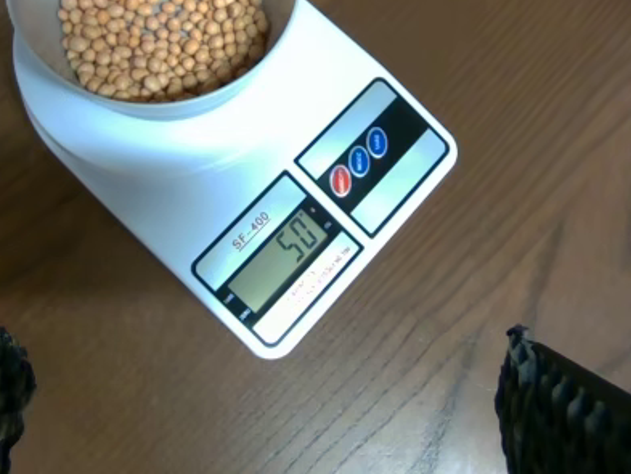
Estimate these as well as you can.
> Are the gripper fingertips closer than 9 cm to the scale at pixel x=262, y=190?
nope
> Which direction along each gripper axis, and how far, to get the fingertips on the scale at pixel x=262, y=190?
left by 0.3 cm; down by 4.3 cm; forward by 15.8 cm
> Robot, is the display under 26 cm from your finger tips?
yep
